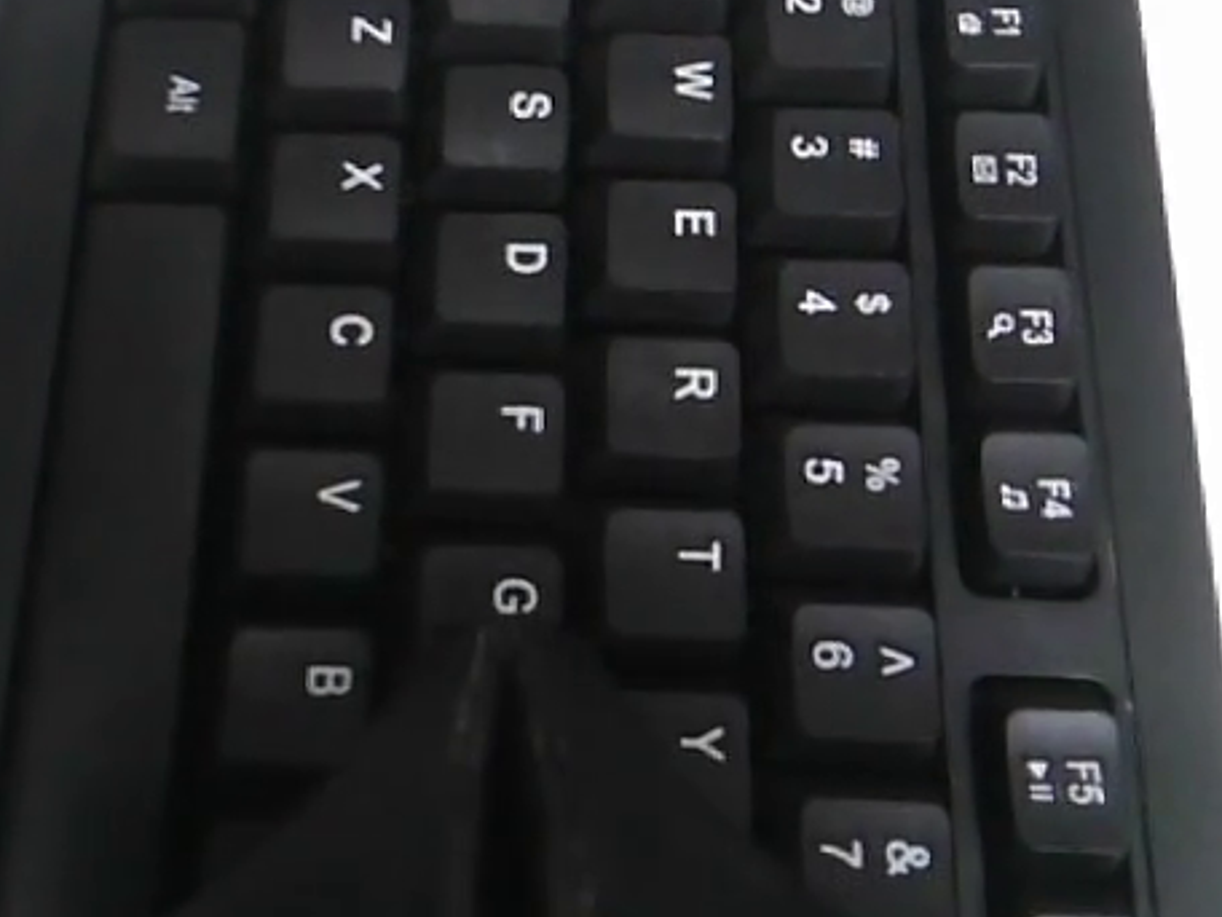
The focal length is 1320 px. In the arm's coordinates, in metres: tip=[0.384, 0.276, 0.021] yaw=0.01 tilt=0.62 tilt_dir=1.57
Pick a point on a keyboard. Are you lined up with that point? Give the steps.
Keyboard: at (623, 237)
Going straight down, the gripper lands at: (498, 786)
Offset right in the picture ≈ 0.014 m
Offset up in the picture ≈ 0.060 m
Picture right, in the arm's axes = (cos(yaw), sin(yaw)) = (cos(0.01), sin(0.01)) = (1.000, 0.010)
Picture up, in the arm's axes = (-sin(yaw), cos(yaw)) = (-0.010, 1.000)
Move = offset right × picture right + offset up × picture up = 0.014 × (1.000, 0.010) + 0.060 × (-0.010, 1.000) = (0.013, 0.060) m
New position = tip + move = (0.384, 0.276) + (0.013, 0.060) = (0.397, 0.336) m
Length of the move = √(0.013² + 0.060²) = 0.061 m
Lined up (within 0.02 m)? 0.061 ≥ 0.02, so no
